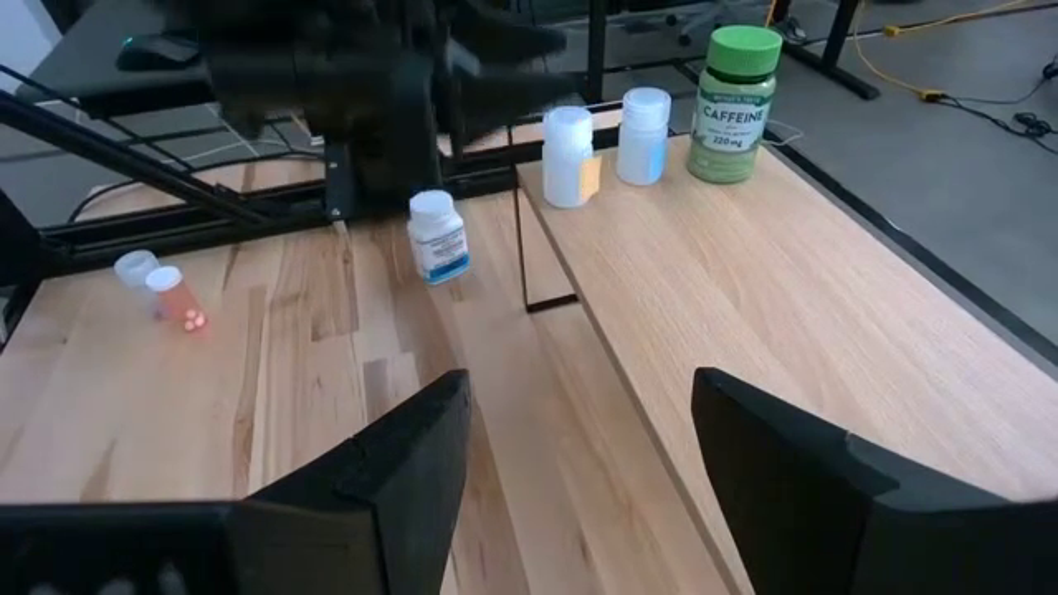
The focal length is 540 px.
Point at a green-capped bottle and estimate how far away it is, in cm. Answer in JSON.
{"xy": [736, 81], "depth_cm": 33.6}
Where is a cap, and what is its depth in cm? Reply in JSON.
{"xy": [744, 47], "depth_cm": 32.6}
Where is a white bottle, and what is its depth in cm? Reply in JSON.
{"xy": [648, 101], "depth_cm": 35.0}
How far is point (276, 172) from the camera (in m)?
0.671
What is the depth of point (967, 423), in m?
0.239
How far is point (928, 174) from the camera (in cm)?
223.6
